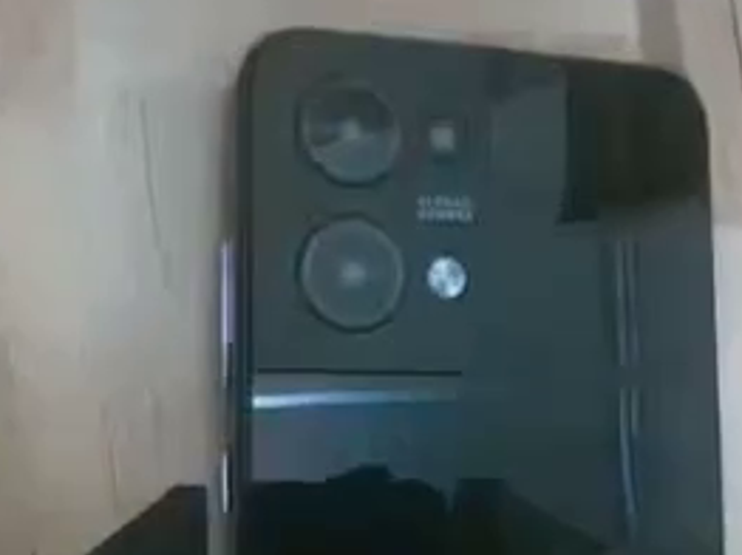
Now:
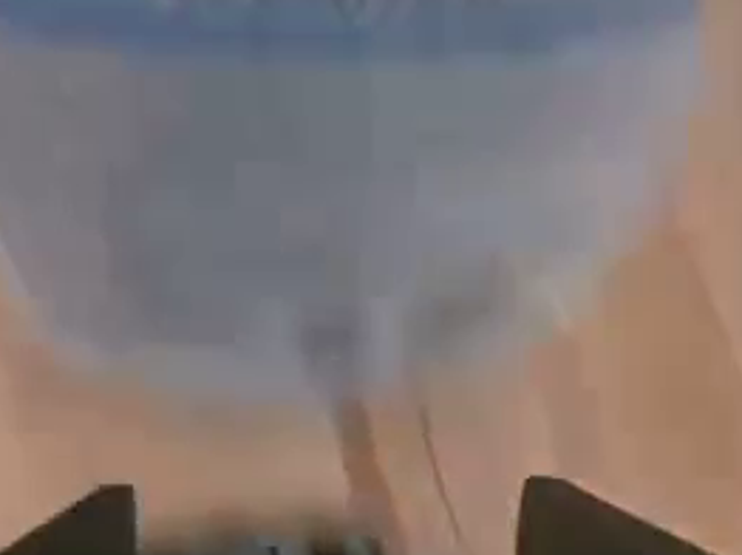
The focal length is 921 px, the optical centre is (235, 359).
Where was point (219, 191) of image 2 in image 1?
out of view
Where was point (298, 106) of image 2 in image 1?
out of view
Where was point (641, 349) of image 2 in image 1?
out of view
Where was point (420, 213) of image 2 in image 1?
out of view
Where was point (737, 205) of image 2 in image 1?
out of view
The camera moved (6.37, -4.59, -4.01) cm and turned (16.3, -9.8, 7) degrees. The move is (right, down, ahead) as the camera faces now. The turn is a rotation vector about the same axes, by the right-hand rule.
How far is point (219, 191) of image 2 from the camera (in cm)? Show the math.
In image 1: out of view, so can't triangulate
Depth by eye ≈ 21.1 cm
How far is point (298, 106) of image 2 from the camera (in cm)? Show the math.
In image 1: out of view, so can't triangulate
Depth by eye ≈ 21.9 cm
